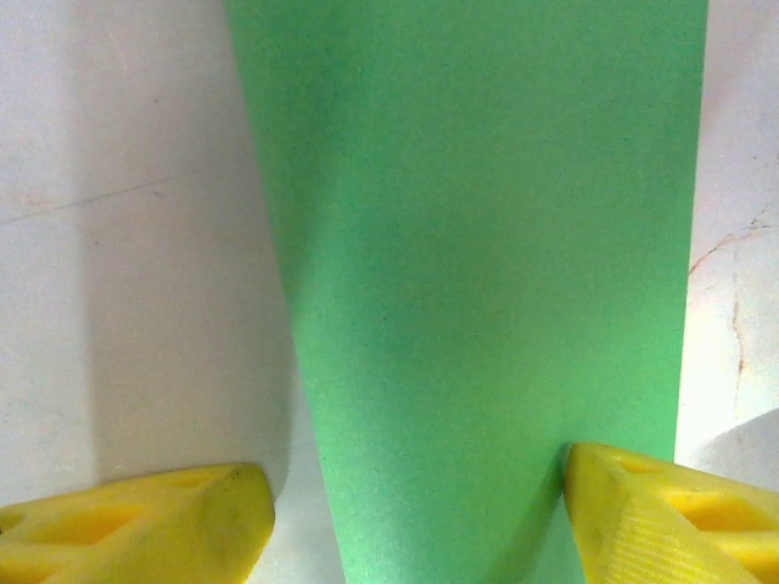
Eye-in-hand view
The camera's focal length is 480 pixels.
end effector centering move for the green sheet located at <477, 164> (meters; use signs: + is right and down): 0.013, -0.056
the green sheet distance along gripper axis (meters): 0.014
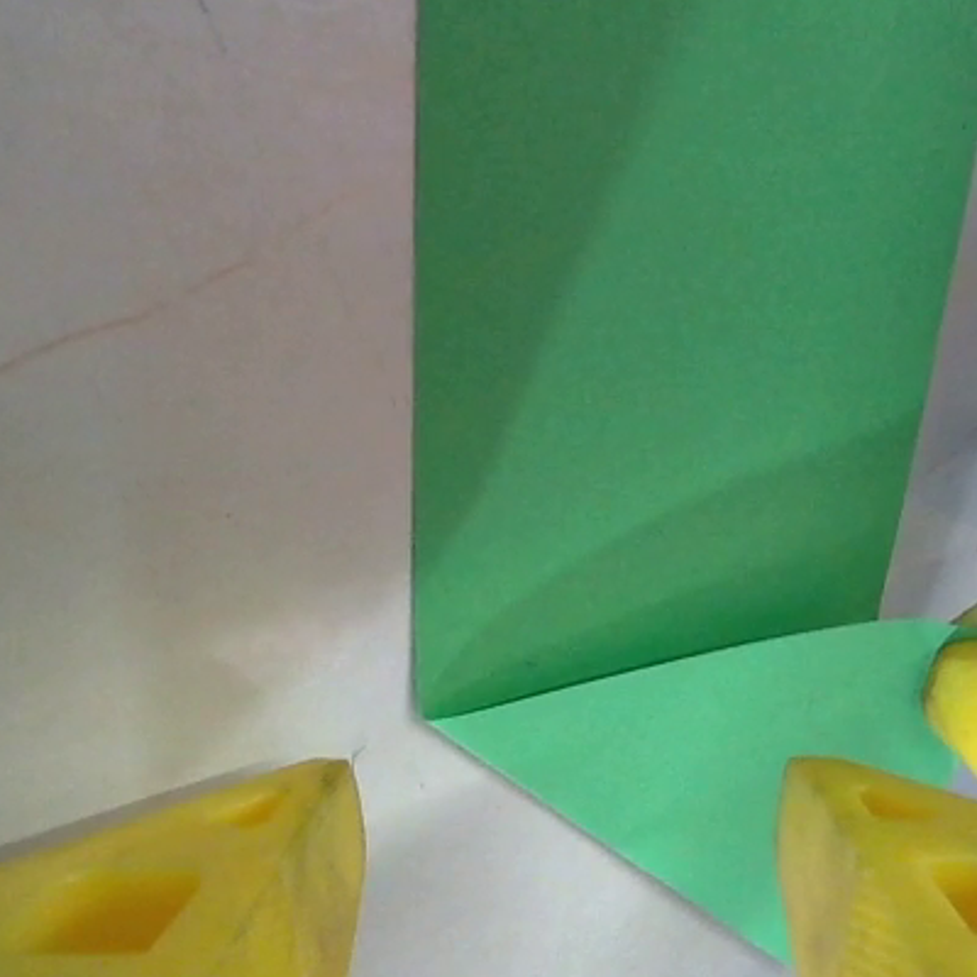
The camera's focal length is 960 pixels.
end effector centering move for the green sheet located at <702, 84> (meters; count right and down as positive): 0.016, -0.062
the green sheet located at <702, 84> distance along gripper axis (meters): 0.054
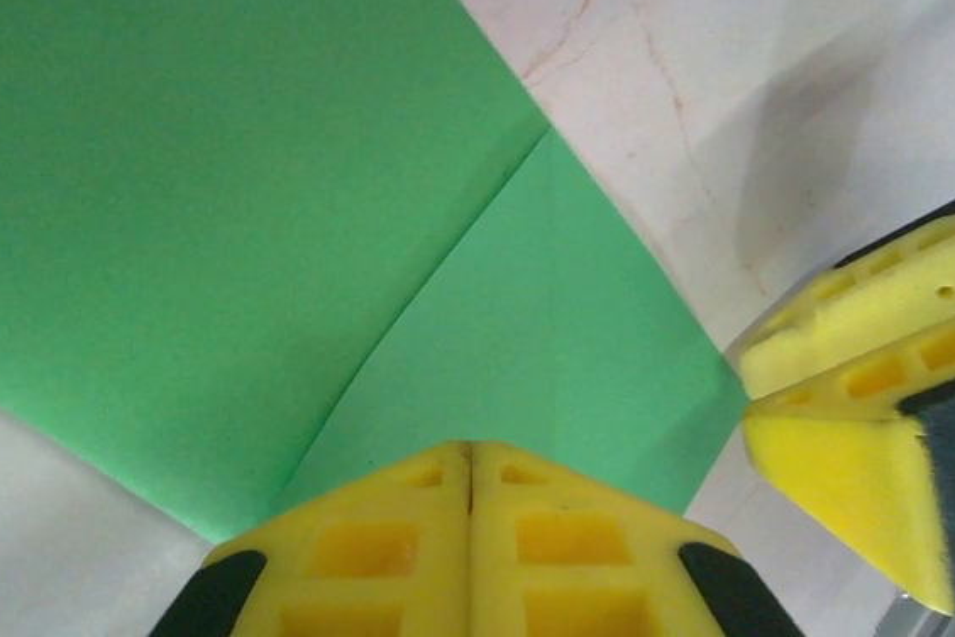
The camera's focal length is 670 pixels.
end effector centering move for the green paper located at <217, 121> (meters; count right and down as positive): -0.041, -0.042
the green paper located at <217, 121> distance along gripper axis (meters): 0.033
